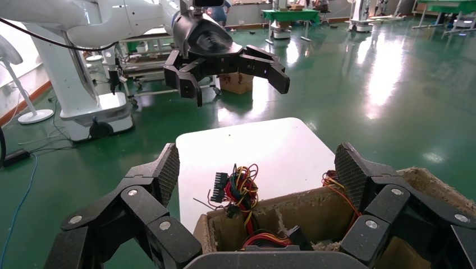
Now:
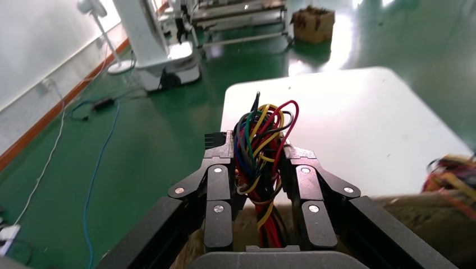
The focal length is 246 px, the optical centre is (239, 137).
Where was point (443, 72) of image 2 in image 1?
[335, 117]
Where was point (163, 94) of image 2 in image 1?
[92, 144]
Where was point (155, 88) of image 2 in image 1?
[84, 139]
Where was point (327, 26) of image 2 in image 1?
[248, 80]
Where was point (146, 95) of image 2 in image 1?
[72, 146]
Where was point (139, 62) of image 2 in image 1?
[65, 112]
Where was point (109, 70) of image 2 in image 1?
[19, 119]
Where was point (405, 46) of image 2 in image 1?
[307, 97]
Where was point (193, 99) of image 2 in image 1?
[128, 147]
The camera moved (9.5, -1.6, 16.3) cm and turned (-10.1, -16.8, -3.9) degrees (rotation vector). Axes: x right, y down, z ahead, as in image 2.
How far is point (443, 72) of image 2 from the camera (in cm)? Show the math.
In image 1: (335, 117)
Lens distortion: small
With the camera's turn undone = (335, 117) rotated by (10.1, 16.8, 3.9) degrees = (440, 75)
Parallax in x = 440 − 443 = -3 px, too small to triangulate
Estimated depth ≈ 176.0 cm
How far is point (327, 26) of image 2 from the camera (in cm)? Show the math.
In image 1: (248, 80)
Lens distortion: small
With the camera's turn undone = (248, 80) rotated by (10.1, 16.8, 3.9) degrees = (332, 30)
Parallax in x = 332 − 327 = 5 px, too small to triangulate
Estimated depth ≈ 230.5 cm
